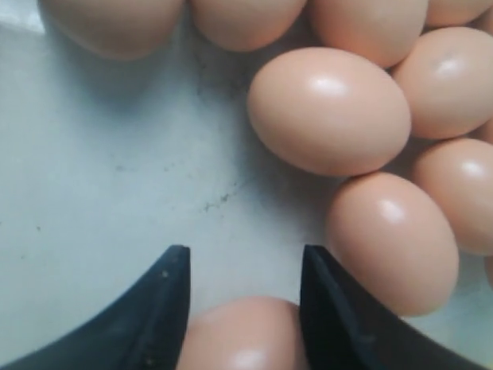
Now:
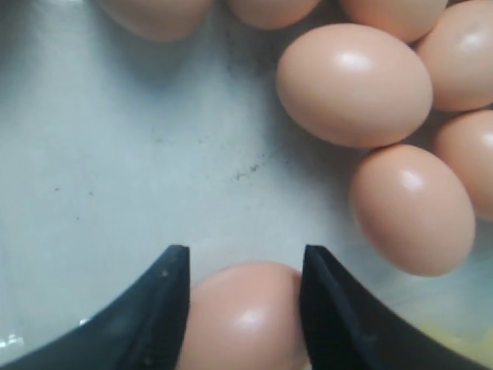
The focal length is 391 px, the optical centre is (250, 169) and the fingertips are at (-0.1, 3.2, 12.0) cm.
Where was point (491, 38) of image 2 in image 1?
[468, 66]
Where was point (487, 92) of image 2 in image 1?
[465, 121]
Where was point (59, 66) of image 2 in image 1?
[11, 89]
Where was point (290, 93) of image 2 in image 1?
[263, 118]
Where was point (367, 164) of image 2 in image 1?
[345, 193]
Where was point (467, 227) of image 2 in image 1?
[452, 260]
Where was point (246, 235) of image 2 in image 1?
[217, 272]
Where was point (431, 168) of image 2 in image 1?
[412, 197]
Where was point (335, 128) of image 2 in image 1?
[311, 155]
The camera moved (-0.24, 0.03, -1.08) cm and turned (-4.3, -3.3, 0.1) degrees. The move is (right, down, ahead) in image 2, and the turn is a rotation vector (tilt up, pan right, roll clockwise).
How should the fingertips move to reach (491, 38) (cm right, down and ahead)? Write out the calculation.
Match in image 1: (468, 66)
Lens distortion: small
Without the rotation = (468, 66) rotated by (4.3, 3.3, -0.1) degrees = (504, 29)
Parallax in x = 504 - 491 = 13 px
Pixels from centre = 504 - 250 = 254 px
Depth = (focal length · move right - pixels from centre · move ahead) / parallax = (391 · (-0.24) - 254 · (-1.08)) / 13 = (-93.84 - (-274.32)) / 13 = 180.48 / 13 = 13.9 cm
Right of the camera = (x - centre x) · depth / focal length = (491 - 250) · 13.9 / 391 = 8.6 cm
Down from the camera = (y - centre y) · depth / focal length = (38 - 169) · 13.9 / 391 = -4.7 cm
From the fingertips = (right, down, depth) - fingertips = (8.6, -4.7, 13.9) - (-0.1, 3.2, 12.0) = (8.7, -7.9, 1.9) cm
If I closed now, would that point be between the fingertips? no
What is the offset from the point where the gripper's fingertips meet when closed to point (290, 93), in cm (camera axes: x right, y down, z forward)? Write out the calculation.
Match in image 1: (263, 118)
Lens distortion: small
Without the rotation = (263, 118) rotated by (4.3, 3.3, -0.1) degrees = (286, 88)
Parallax in y = 88 - 93 = -5 px, too small to triangulate
Estimated depth ≈ 13.4 cm
Right of the camera = (x - centre x) · depth / focal length = (290 - 250) · 13.4 / 391 = 1.4 cm
Down from the camera = (y - centre y) · depth / focal length = (93 - 169) · 13.4 / 391 = -2.6 cm
From the fingertips = (right, down, depth) - fingertips = (1.4, -2.6, 13.4) - (-0.1, 3.2, 12.0) = (1.5, -5.8, 1.4) cm
If I closed now, would that point be between the fingertips? no
